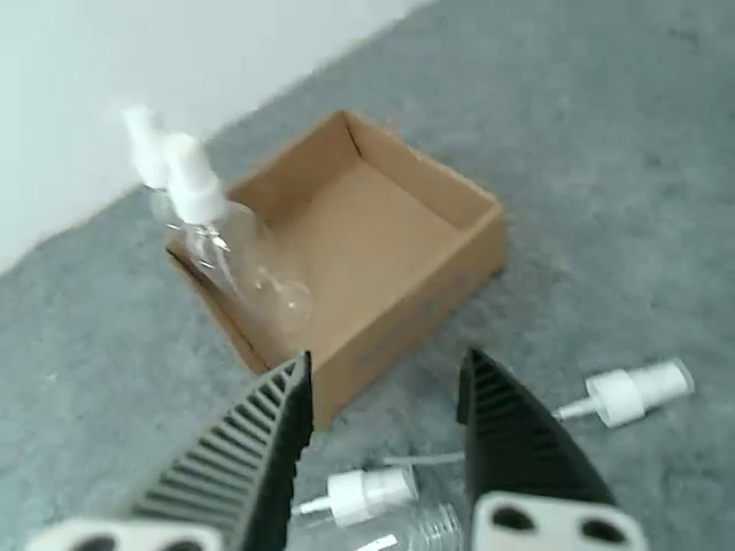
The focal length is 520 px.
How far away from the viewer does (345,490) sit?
0.271 meters

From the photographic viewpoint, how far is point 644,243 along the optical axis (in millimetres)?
315

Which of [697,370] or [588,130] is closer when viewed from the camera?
[697,370]

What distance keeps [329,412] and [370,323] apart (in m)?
0.066

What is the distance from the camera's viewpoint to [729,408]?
0.250 m

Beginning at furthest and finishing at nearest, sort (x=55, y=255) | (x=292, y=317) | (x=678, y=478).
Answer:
1. (x=55, y=255)
2. (x=292, y=317)
3. (x=678, y=478)

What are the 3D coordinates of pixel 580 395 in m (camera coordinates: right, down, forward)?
(0.117, 0.063, 0.283)

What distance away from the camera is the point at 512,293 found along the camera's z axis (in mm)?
326

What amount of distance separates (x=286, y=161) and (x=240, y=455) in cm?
33.3

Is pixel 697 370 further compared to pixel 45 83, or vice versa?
pixel 45 83

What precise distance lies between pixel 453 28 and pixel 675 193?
277 millimetres

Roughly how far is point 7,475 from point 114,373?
10.3cm

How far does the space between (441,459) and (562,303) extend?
0.117 metres

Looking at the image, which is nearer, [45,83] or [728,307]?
[728,307]

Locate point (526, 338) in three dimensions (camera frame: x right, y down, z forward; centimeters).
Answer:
(9.6, 3.5, 30.8)

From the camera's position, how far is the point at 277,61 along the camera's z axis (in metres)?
0.531

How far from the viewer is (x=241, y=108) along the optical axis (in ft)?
1.839

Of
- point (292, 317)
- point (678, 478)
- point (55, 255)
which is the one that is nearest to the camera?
point (678, 478)

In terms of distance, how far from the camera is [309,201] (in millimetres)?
430

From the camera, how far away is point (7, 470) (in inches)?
15.45

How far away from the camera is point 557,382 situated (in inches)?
11.43

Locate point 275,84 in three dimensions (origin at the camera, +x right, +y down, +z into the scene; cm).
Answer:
(-9.7, -20.8, 55.3)

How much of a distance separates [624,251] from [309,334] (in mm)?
212
